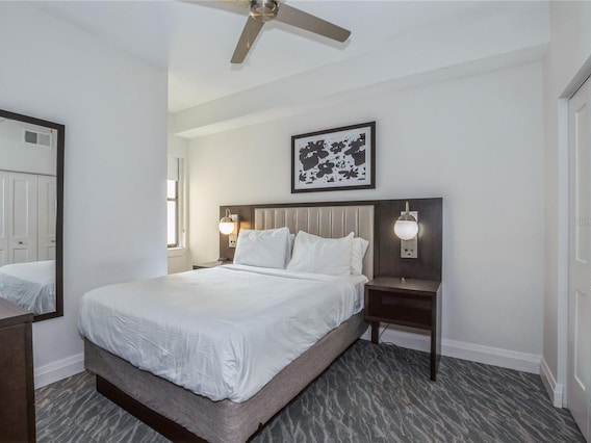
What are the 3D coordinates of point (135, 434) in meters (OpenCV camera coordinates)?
(-0.97, 1.29, 1.89)

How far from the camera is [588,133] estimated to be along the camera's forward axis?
198cm

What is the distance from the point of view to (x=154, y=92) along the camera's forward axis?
11.1 ft

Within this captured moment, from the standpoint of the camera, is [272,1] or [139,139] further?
[139,139]

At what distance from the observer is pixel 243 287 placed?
2562 millimetres

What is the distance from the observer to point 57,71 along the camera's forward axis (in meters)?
2.58

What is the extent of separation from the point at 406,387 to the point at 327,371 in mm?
635

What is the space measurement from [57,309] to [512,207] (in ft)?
13.1

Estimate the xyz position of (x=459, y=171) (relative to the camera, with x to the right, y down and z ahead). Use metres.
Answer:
(1.56, -0.48, 3.10)

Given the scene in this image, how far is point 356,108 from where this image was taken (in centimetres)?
362

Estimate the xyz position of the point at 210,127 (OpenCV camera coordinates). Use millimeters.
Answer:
(-1221, -1348, 4489)

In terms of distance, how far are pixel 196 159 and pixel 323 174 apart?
232 cm

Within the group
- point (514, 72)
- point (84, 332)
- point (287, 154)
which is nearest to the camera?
point (84, 332)

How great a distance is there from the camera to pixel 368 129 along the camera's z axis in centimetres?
351

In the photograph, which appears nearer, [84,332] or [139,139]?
[84,332]

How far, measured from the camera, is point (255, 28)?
2061 millimetres

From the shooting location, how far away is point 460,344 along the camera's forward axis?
3066 millimetres

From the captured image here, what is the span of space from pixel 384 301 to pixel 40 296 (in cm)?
306

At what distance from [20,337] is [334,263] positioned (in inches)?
100

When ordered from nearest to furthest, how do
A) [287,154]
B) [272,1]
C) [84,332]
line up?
[272,1], [84,332], [287,154]

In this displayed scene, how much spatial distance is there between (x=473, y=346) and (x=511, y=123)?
2.05 meters

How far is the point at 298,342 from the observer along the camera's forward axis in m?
2.03
